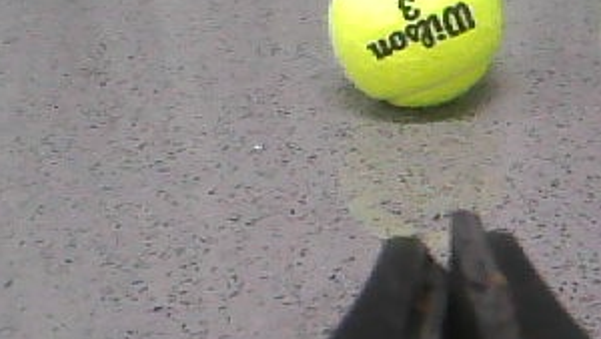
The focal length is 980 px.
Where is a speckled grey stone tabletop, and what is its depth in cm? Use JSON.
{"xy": [85, 243], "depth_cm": 28.9}
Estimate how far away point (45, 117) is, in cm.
37.2
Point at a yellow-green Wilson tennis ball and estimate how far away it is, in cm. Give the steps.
Location: (417, 19)
Endpoints: (327, 21), (501, 21)
Size in the image = 501 - 327 = 174 px
Physical size ≈ 6.3 cm
Distance = focal length · physical size / size in the image = 980 · 6.3 / 174 = 35.5 cm
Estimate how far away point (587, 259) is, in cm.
27.6
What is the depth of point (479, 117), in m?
0.364
